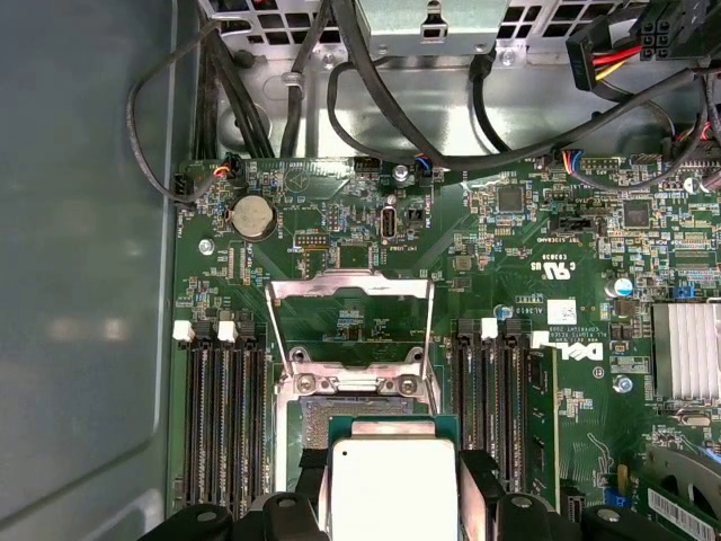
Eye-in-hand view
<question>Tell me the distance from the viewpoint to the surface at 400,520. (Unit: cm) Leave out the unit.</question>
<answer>14.3</answer>
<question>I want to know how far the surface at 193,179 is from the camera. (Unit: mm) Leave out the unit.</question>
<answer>221</answer>
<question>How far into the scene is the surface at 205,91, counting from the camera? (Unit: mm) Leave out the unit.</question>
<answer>238</answer>
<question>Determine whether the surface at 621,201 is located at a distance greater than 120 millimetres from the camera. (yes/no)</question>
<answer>yes</answer>
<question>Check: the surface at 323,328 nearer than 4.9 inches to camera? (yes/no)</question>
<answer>no</answer>
